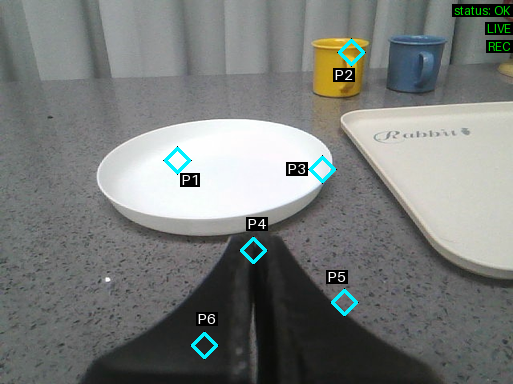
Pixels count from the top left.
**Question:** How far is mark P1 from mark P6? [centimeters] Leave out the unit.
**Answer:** 31.4

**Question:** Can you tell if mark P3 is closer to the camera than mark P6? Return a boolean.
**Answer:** false

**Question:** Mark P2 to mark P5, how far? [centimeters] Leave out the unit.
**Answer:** 39.5

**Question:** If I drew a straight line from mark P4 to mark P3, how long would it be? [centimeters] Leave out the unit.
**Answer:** 20.6

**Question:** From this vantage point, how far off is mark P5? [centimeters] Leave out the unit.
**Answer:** 20.2

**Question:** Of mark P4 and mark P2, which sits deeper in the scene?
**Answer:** mark P2

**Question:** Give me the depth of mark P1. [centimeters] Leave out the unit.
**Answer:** 36.8

